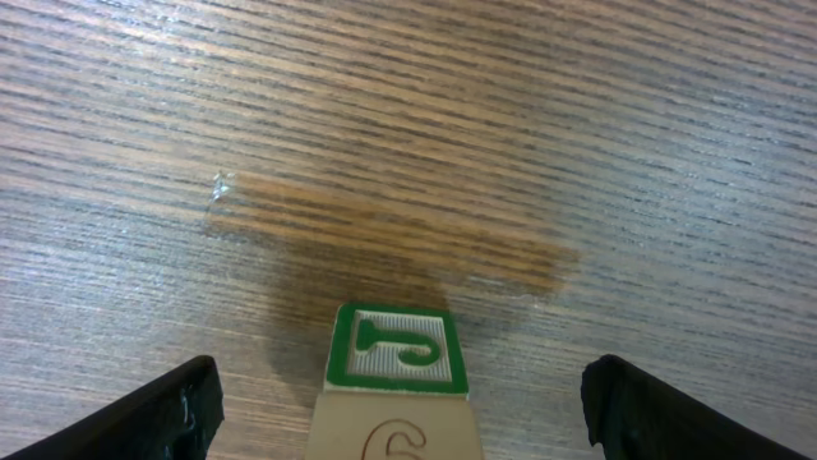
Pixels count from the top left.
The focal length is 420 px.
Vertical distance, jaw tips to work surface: 1.9 centimetres
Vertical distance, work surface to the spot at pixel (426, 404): 2.9 centimetres
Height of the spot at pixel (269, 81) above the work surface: 0.0 centimetres
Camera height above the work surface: 9.3 centimetres
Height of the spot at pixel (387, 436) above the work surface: 3.7 centimetres
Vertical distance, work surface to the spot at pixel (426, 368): 1.9 centimetres
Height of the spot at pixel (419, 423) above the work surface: 3.4 centimetres
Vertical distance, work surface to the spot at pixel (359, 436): 3.8 centimetres
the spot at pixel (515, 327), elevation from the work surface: 0.0 centimetres
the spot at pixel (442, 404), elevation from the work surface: 2.9 centimetres
